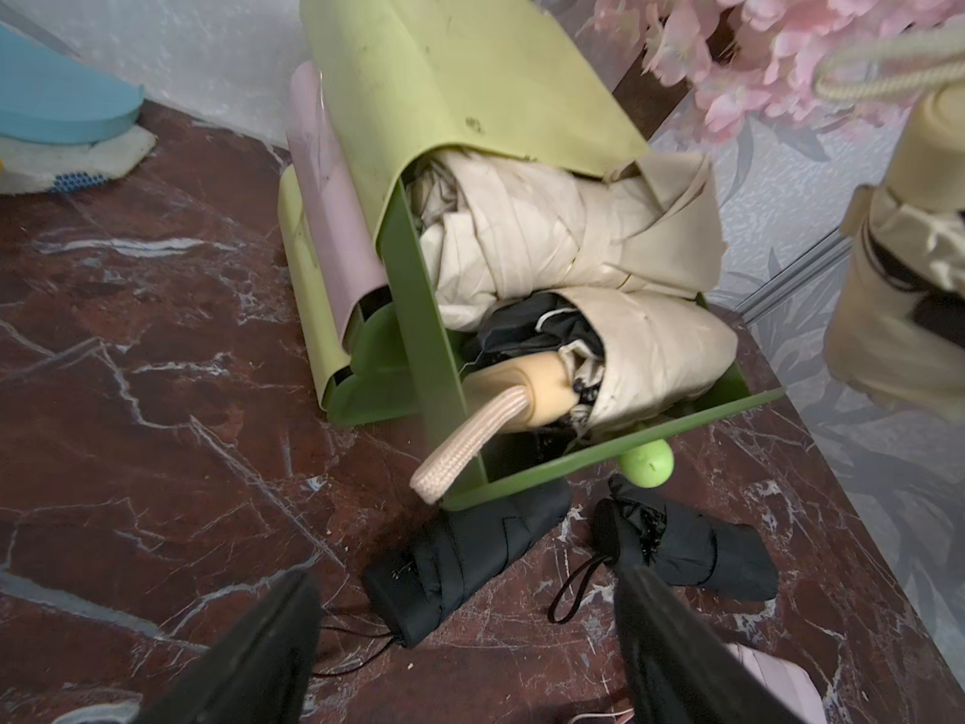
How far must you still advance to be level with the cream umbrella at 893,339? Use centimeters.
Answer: 8.2 cm
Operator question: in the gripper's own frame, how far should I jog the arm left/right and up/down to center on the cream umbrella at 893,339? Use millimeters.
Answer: right: 167 mm, up: 24 mm
